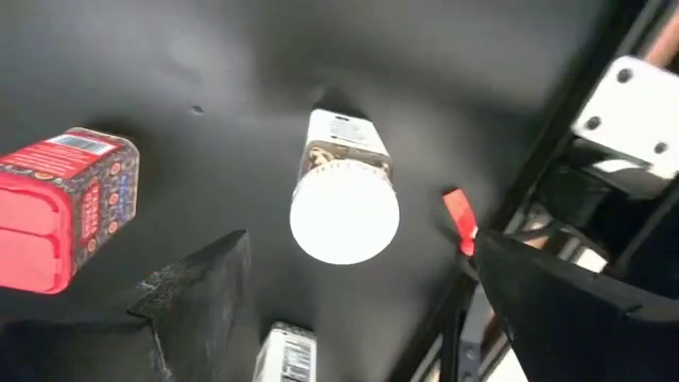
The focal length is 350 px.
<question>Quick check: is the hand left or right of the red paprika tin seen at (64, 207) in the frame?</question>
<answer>Right.</answer>
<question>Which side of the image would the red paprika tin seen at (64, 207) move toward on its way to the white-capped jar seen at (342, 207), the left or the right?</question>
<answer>Right.</answer>
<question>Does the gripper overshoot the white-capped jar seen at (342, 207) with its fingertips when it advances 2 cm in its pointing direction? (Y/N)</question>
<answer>N.</answer>
